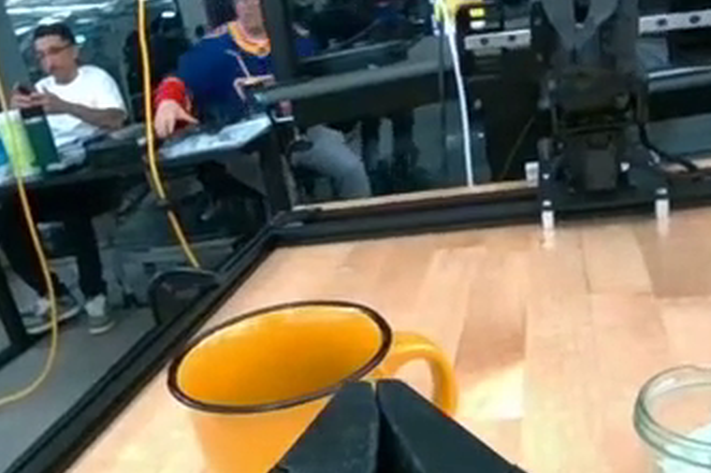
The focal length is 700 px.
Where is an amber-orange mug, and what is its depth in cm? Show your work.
Position in the image: (258, 373)
Endpoints: (193, 426), (419, 335)
Size in the image = sqrt((419 - 193)^2 + (426 - 335)^2) = 244 px
Actual size: about 12.5 cm
Depth = focal length * actual size / size in the image = 700 * 12.5 / 244 = 35.9 cm
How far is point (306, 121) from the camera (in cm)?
118.4
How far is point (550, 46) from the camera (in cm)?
49.1
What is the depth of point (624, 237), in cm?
66.4
